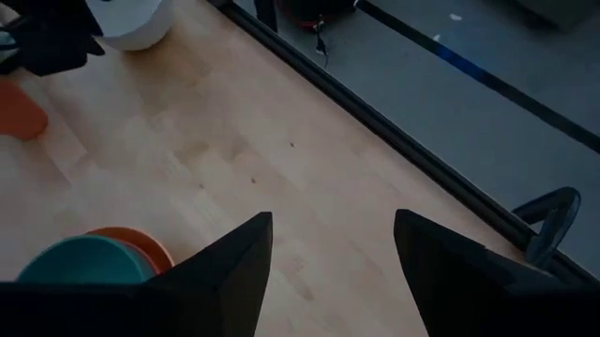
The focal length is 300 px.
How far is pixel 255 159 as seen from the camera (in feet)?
1.336

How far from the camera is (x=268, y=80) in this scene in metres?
0.454

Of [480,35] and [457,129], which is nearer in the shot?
[457,129]

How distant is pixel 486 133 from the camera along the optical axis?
141.0 centimetres

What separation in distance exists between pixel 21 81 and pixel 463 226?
2.257ft

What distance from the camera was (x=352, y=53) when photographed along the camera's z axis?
64.02 inches

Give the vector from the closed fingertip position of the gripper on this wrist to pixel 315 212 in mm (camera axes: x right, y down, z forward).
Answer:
(6, 35, 266)

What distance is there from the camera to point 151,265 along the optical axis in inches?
11.46

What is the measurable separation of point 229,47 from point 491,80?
4.944ft

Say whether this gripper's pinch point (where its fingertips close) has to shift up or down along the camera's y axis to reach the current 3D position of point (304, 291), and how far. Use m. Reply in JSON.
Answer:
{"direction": "down", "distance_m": 0.119}

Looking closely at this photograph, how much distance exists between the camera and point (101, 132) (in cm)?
43.9

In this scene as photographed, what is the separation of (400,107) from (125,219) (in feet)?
4.462

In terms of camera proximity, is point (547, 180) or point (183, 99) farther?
point (547, 180)

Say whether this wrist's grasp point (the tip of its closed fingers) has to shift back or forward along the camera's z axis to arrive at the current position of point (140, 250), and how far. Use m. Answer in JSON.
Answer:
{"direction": "forward", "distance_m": 0.189}

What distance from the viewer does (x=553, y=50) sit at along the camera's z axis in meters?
1.558

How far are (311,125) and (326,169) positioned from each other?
6.8 centimetres

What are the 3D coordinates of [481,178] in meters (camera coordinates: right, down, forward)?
(0.789, 0.038, 1.332)

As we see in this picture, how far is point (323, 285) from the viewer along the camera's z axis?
13.53 inches

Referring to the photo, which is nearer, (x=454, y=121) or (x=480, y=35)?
(x=454, y=121)

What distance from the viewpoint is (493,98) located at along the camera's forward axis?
1475 mm

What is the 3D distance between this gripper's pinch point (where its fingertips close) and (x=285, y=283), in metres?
0.264

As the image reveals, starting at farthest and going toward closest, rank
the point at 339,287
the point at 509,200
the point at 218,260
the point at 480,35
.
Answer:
the point at 480,35 → the point at 509,200 → the point at 339,287 → the point at 218,260

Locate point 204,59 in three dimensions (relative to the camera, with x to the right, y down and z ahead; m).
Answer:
(-0.152, -0.174, 0.478)

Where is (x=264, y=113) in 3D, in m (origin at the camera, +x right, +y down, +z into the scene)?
(-0.052, -0.079, 0.433)

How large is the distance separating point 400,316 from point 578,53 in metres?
1.930

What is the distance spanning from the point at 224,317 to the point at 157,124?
43.3 cm

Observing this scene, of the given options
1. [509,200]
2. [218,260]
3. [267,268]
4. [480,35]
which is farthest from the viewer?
[480,35]
